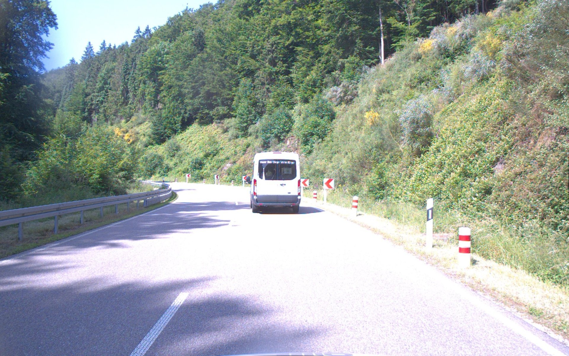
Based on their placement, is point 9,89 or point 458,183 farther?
point 9,89

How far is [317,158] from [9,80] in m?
42.2

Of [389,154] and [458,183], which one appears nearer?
[458,183]

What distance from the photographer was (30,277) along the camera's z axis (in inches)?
291

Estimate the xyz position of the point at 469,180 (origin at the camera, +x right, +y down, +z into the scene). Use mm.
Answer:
(6228, 167, 16513)

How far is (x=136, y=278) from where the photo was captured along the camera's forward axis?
729 centimetres

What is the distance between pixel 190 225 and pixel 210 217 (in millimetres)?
3001

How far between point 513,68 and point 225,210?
42.1 ft

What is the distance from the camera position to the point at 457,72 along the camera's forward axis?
31493 mm

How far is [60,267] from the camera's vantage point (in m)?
8.20

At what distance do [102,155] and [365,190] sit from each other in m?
18.9

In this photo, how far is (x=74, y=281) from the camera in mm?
7052

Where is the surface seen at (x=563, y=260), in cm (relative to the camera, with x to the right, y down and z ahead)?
(462, 136, 805)

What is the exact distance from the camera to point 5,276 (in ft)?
24.4

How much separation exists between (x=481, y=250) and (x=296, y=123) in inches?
2354

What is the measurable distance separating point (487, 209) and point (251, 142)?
6749 cm

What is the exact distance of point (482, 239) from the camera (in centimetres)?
1097

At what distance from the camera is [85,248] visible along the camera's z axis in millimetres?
10296

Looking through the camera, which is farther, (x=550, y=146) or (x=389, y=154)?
(x=389, y=154)

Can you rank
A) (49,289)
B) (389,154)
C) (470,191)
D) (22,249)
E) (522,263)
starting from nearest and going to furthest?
1. (49,289)
2. (522,263)
3. (22,249)
4. (470,191)
5. (389,154)

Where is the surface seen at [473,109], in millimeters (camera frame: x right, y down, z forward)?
(7888, -2660, 20477)

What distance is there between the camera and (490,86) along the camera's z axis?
2418cm

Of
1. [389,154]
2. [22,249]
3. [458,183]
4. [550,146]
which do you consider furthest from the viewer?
[389,154]
